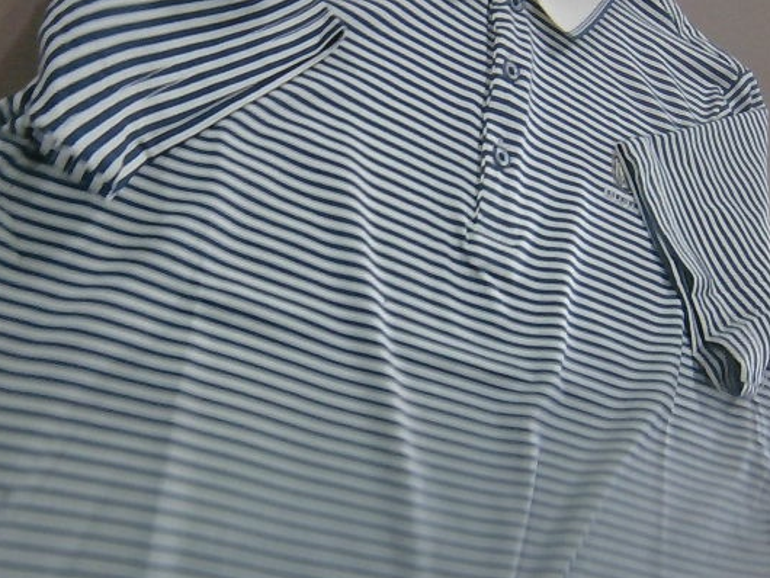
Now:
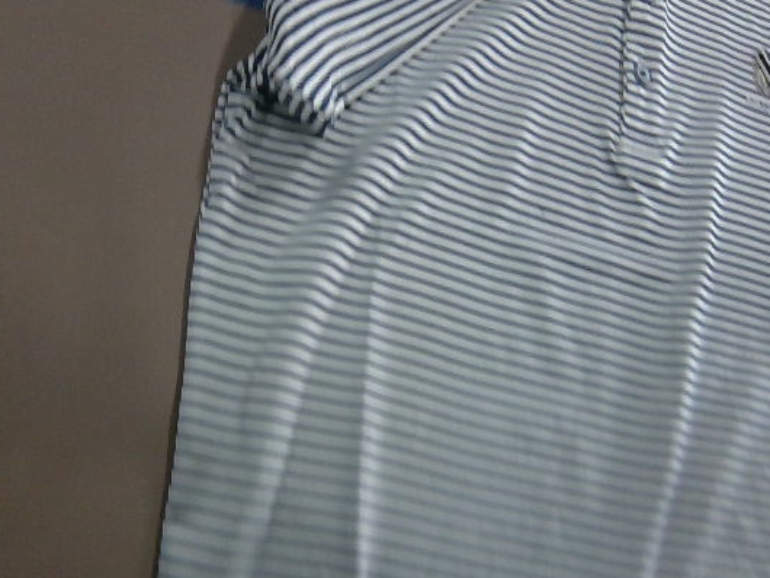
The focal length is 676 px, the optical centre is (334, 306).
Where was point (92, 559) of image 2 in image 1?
out of view
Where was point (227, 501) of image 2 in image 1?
out of view
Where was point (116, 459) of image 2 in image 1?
out of view
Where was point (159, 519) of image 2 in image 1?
out of view
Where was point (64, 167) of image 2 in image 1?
out of view
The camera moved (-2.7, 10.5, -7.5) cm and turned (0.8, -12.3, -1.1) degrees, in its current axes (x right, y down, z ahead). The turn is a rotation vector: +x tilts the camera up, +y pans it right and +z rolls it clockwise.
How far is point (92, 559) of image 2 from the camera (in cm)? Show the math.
Match in image 1: out of view, so can't triangulate
Estimated depth ≈ 25.9 cm
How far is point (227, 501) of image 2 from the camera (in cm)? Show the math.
Match in image 1: out of view, so can't triangulate
Estimated depth ≈ 27.7 cm
